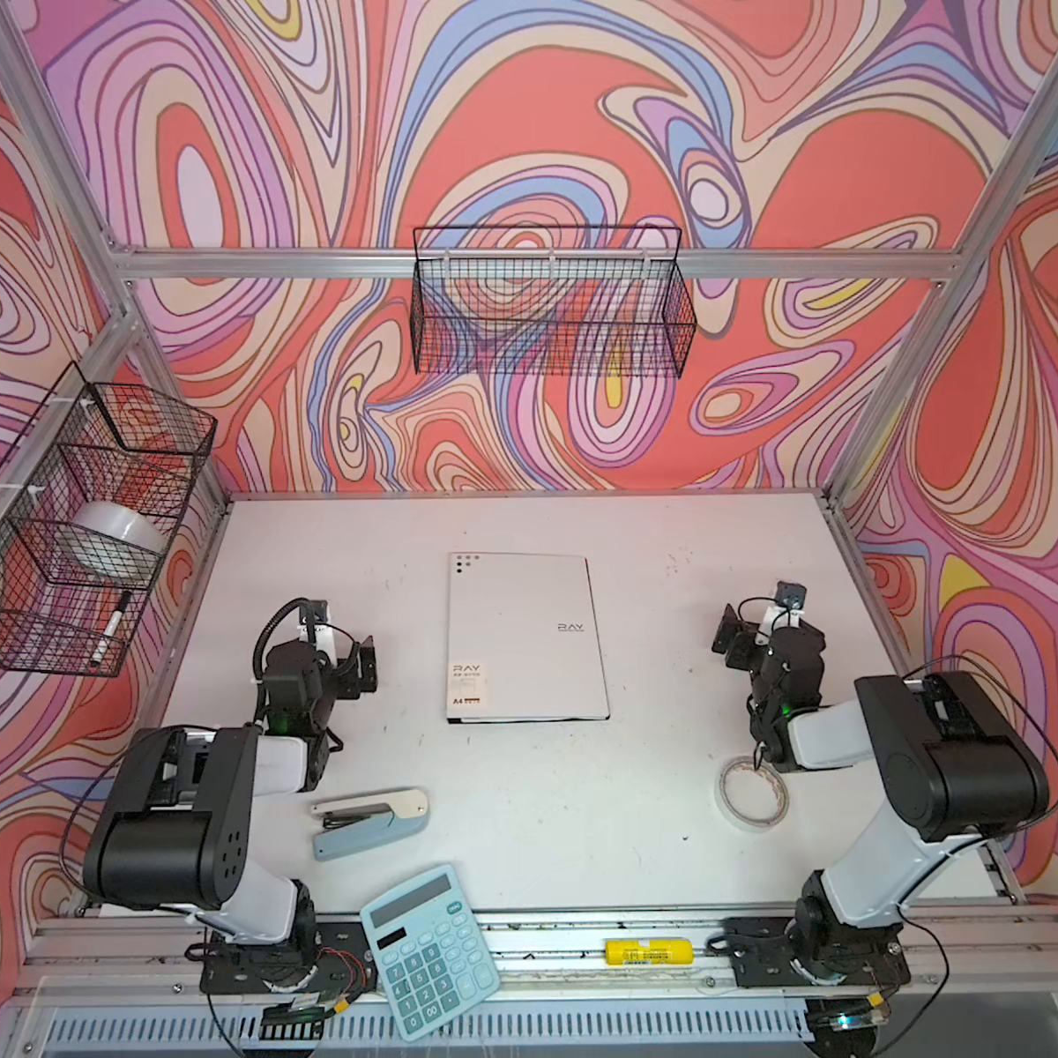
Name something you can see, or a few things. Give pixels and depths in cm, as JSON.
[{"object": "teal calculator", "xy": [433, 960], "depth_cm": 72.6}]
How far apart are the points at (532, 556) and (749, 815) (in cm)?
51.6
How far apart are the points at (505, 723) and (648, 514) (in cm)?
51.8
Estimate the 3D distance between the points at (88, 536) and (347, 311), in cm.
51.5
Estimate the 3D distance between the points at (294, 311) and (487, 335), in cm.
29.9
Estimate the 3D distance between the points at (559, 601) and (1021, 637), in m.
0.619
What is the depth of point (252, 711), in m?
0.753
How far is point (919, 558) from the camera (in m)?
1.038
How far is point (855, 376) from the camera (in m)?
1.103
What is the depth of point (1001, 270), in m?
0.878
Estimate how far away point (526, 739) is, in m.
0.921
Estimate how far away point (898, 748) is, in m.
0.516
